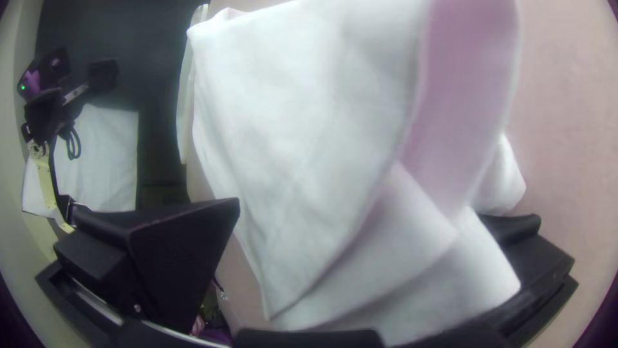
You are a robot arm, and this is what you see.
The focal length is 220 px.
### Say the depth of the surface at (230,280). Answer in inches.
14.6

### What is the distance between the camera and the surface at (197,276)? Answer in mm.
64

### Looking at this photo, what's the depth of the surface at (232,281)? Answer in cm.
36.7

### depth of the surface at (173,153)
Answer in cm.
98.0

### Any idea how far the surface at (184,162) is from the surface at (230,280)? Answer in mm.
474

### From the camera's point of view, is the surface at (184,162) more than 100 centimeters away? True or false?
False.

